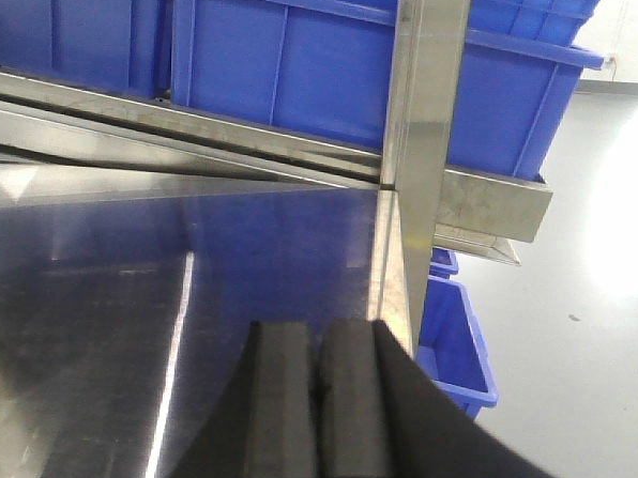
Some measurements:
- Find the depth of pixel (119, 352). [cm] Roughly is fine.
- 30 cm
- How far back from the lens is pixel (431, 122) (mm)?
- 483 mm
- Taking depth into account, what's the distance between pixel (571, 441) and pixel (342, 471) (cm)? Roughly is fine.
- 158 cm
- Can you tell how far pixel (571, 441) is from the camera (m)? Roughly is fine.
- 1.42 m
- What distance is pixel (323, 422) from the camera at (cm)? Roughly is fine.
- 9 cm
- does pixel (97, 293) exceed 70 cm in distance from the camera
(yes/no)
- no
